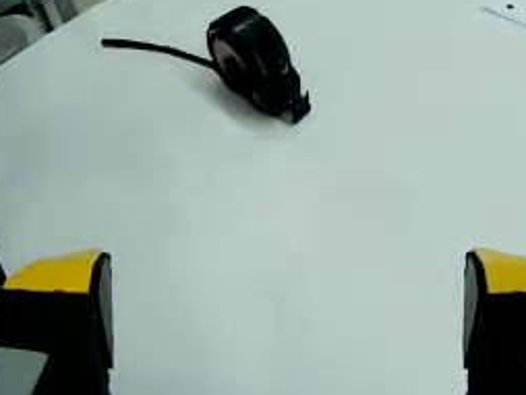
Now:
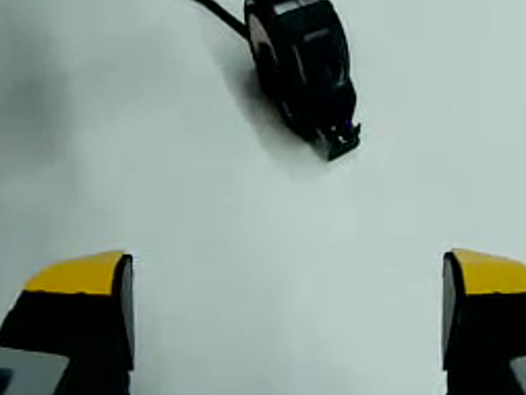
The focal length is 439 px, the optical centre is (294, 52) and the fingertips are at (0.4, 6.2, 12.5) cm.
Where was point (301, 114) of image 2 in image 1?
[267, 97]
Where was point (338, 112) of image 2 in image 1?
[291, 89]
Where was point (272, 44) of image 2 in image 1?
[237, 54]
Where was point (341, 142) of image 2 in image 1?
[299, 109]
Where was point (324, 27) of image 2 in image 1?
[268, 33]
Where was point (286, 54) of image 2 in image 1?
[249, 58]
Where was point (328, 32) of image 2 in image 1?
[271, 35]
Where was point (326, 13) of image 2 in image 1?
[266, 24]
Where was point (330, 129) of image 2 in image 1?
[289, 103]
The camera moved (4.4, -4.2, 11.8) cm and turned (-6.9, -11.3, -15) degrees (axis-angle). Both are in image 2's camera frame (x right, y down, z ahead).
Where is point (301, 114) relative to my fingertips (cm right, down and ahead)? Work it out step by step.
Same point in image 1: (267, 97)
Lens distortion: small
Corrected for the turn = (267, 97) rotated by (6.9, 11.3, 15) degrees = (349, 47)
Shift in y = 47 − 114 = -67 px
Pixels from centre = 47 − 52 = -5 px
Depth = (focal length × move down − pixels from centre × move ahead) / shift = (439 × (-4.2) − (-5) × 11.8) / (-67) = (-1843.8 − (-59)) / (-67) = -1784.8 / (-67) = 26.6 cm
Right of the camera = (x − centre x) × depth / focal length = (301 − 294) × 26.6 / 439 = 0.4 cm
Down from the camera = (y − centre y) × depth / focal length = (114 − 52) × 26.6 / 439 = 3.8 cm
Offset = (right, down, depth) − fingertips = (0.4, 3.8, 26.6) − (0.4, 6.2, 12.5) = (0.0, -2.4, 14.1) cm
Between the fingers? no
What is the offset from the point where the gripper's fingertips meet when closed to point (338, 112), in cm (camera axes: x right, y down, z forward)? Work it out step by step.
Same point in image 1: (291, 89)
Lens distortion: small
Corrected for the turn = (291, 89) rotated by (6.9, 11.3, 15) degrees = (375, 46)
Shift in y = 46 − 112 = -66 px
Pixels from centre = 46 − 52 = -6 px
Depth = (focal length × move down − pixels from centre × move ahead) / shift = (439 × (-4.2) − (-6) × 11.8) / (-66) = (-1843.8 − (-70.8)) / (-66) = -1773 / (-66) = 26.9 cm
Right of the camera = (x − centre x) × depth / focal length = (338 − 294) × 26.9 / 439 = 2.7 cm
Down from the camera = (y − centre y) × depth / focal length = (112 − 52) × 26.9 / 439 = 3.7 cm
Offset = (right, down, depth) − fingertips = (2.7, 3.7, 26.9) − (0.4, 6.2, 12.5) = (2.3, -2.5, 14.4) cm
Between the fingers? no
